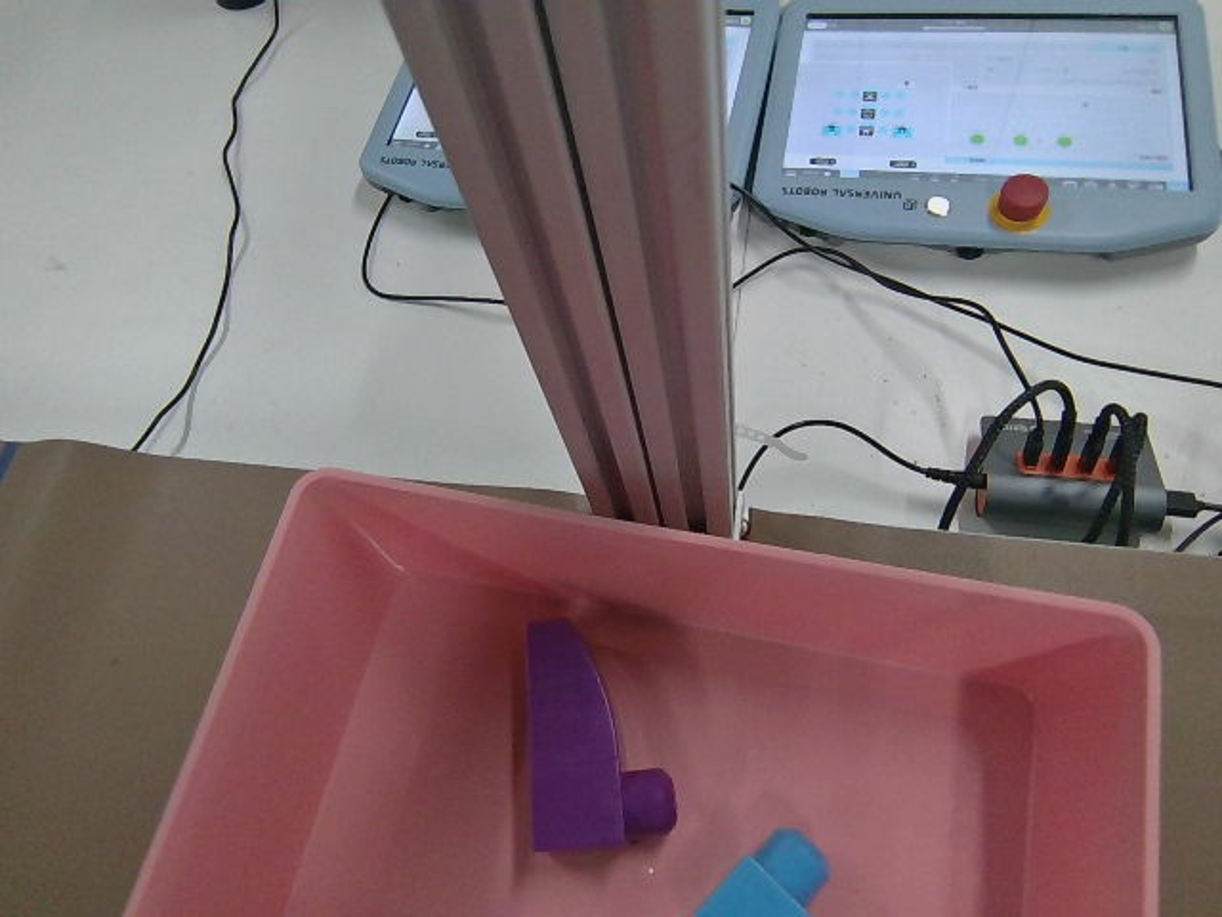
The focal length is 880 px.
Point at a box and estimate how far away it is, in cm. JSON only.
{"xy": [948, 730], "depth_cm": 37.9}
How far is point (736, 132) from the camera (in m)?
0.648
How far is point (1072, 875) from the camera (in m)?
0.314
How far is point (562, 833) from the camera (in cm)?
35.3
